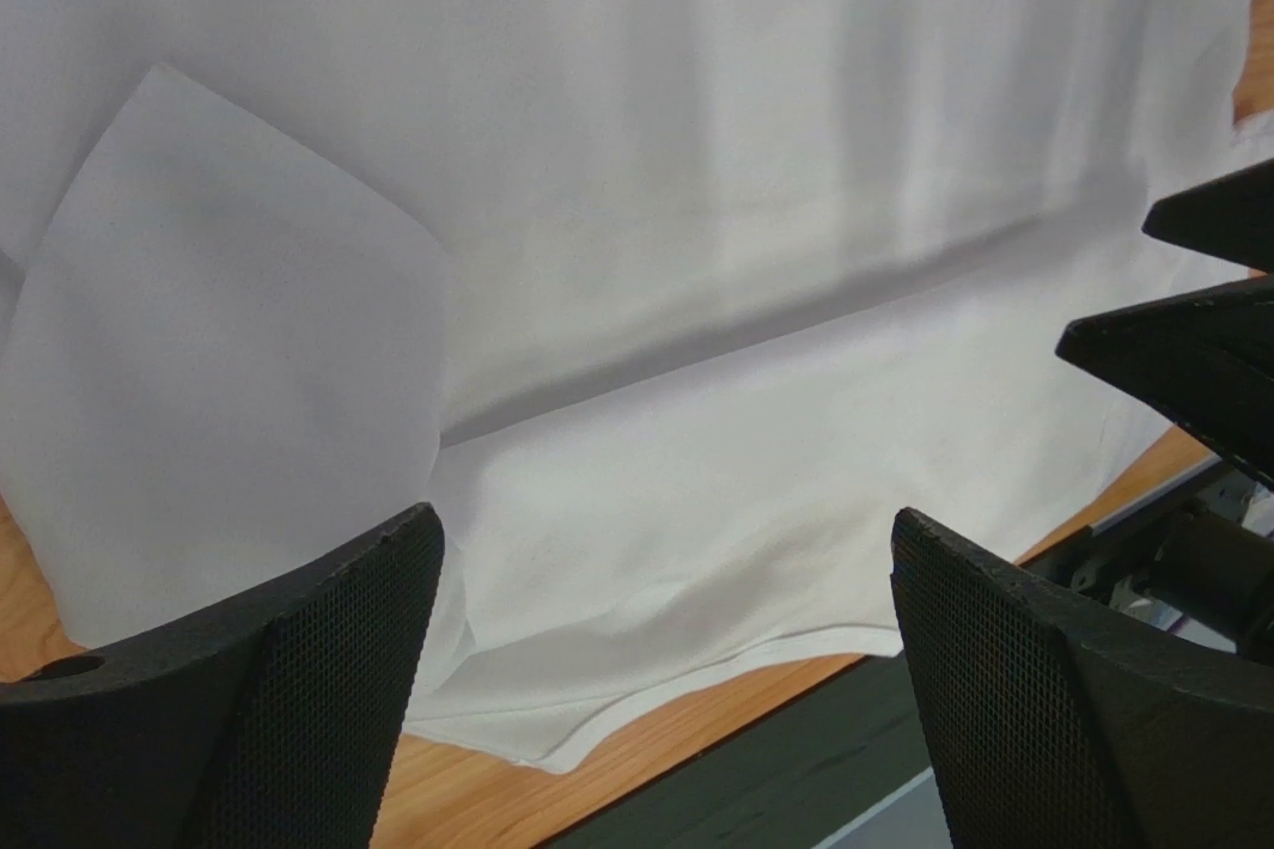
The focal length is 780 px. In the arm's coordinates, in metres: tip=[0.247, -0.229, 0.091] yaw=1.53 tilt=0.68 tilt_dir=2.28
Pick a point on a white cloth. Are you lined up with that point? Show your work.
White cloth: pixel (702, 169)
Going straight down, the gripper lands at: (512, 383)
Gap right in the picture ≈ 0.060 m
Gap up in the picture ≈ 0.054 m
Picture right, in the arm's axes = (cos(yaw), sin(yaw)) = (cos(1.53), sin(1.53)) = (0.041, 0.999)
Picture up, in the arm's axes = (-sin(yaw), cos(yaw)) = (-0.999, 0.041)
Move = gap right × picture right + gap up × picture up = 0.060 × (0.041, 0.999) + 0.054 × (-0.999, 0.041) = (-0.051, 0.062) m
Target = tip + move = (0.247, -0.229) + (-0.051, 0.062) = (0.196, -0.167) m
Distance to move = √((-0.051)² + 0.062²) = 0.080 m
Lined up (within 0.02 m)? 0.080 ≥ 0.02, so no
